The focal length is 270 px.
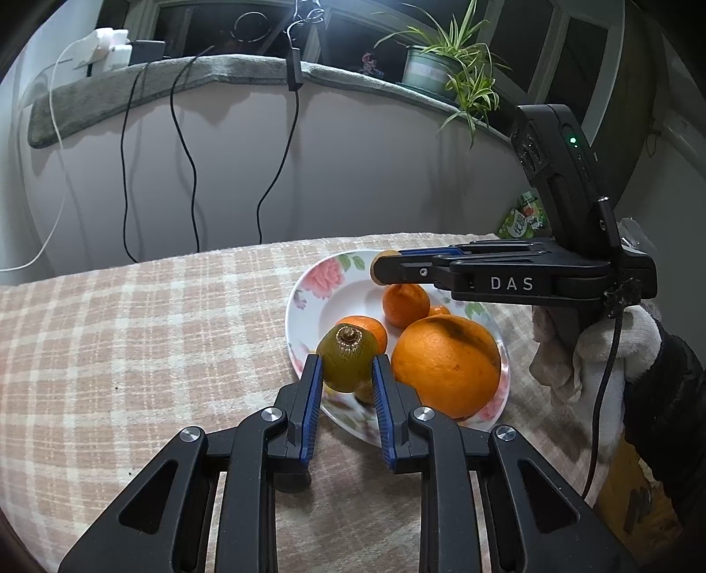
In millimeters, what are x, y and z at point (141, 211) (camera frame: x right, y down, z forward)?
(-323, -128, 322)

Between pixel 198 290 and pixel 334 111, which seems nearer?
pixel 198 290

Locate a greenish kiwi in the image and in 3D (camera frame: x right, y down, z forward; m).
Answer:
(347, 364), at (0.000, 0.031, 0.116)

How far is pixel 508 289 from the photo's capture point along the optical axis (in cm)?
10.8

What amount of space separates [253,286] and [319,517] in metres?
0.185

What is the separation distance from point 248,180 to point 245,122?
3.88 inches

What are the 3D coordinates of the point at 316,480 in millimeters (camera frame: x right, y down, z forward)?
(-18, 109, 130)

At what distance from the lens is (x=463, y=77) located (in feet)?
1.047

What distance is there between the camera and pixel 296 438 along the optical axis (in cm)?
7.2

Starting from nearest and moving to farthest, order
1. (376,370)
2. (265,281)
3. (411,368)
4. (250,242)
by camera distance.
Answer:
(376,370) → (411,368) → (265,281) → (250,242)

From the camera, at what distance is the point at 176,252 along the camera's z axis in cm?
40.3

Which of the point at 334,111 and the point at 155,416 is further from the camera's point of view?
the point at 334,111

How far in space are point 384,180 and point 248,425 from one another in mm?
505

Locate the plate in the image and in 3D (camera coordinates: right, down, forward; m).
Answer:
(305, 304), at (-0.029, 0.008, 0.187)

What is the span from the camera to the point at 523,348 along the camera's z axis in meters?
0.255

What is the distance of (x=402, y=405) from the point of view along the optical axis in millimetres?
85

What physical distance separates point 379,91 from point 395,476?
0.485 metres

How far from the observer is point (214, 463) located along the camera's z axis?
0.062 m

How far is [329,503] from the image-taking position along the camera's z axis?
121 millimetres
